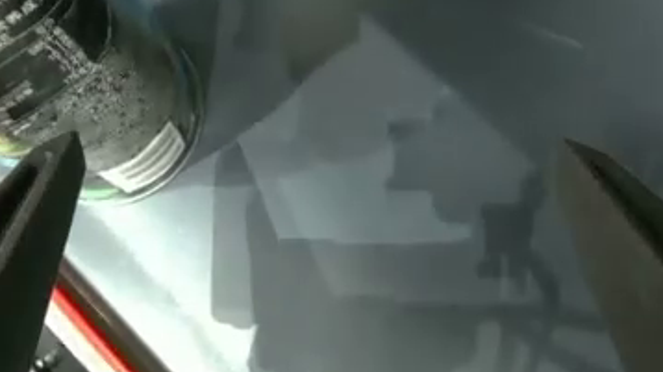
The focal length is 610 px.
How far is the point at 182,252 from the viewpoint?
0.723 ft

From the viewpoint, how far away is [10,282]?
0.284ft

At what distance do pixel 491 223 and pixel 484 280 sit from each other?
2.2cm

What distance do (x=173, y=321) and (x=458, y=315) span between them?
4.06 inches

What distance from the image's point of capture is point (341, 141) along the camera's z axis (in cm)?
23.3

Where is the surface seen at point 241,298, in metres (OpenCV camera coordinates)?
(-0.033, 0.041, 0.219)

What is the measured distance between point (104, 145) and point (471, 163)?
0.446 ft

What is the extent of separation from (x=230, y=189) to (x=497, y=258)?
10.2 cm

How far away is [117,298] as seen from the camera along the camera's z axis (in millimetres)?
215

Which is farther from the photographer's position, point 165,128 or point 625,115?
point 625,115

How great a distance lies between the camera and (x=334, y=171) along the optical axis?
23.1cm

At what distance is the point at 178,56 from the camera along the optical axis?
8.27 inches

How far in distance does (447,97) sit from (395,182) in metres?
0.04

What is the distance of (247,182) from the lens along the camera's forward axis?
0.23m

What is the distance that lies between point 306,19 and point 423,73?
51 mm

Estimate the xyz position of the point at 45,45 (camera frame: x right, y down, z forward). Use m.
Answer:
(-0.059, -0.029, 0.118)

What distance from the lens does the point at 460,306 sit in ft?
0.74

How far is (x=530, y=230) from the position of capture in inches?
9.20

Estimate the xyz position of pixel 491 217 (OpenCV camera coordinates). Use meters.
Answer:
(0.059, 0.012, 0.233)

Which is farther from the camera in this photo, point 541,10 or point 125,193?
point 541,10
